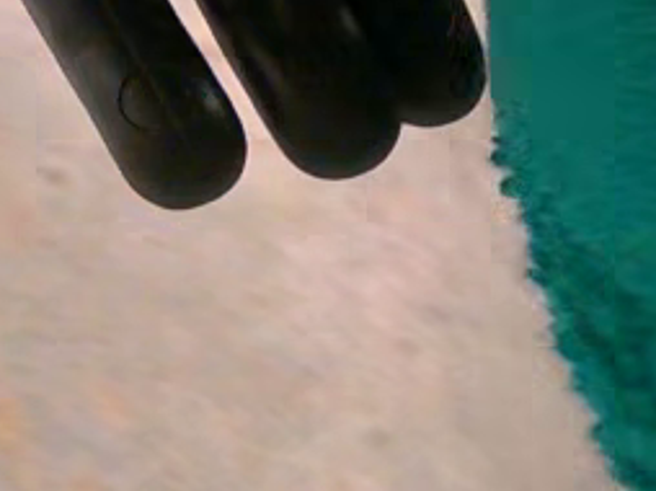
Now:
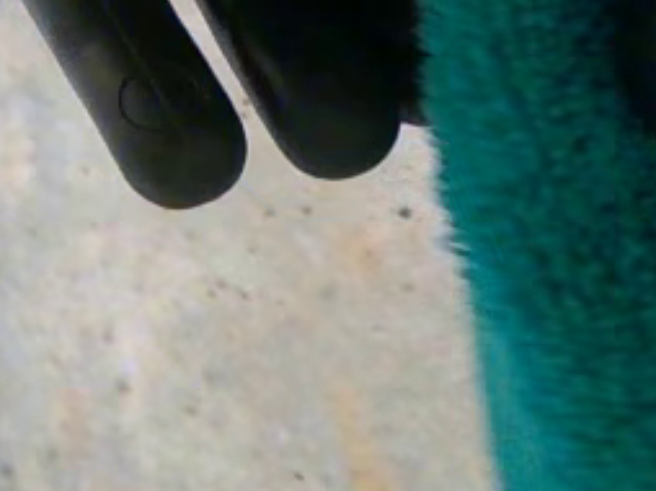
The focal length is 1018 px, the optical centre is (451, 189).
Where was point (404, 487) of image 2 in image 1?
[32, 420]
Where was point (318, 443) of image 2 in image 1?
out of view
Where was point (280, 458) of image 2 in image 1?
out of view
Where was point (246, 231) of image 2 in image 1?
out of view
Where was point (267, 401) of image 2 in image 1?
out of view
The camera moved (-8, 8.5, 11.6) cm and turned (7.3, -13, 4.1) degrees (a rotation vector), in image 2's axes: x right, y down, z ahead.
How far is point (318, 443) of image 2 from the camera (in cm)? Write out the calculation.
Same point in image 1: out of view, so can't triangulate
Depth by eye ≈ 57.5 cm
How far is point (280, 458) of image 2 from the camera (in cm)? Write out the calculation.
Same point in image 1: out of view, so can't triangulate
Depth by eye ≈ 57.5 cm
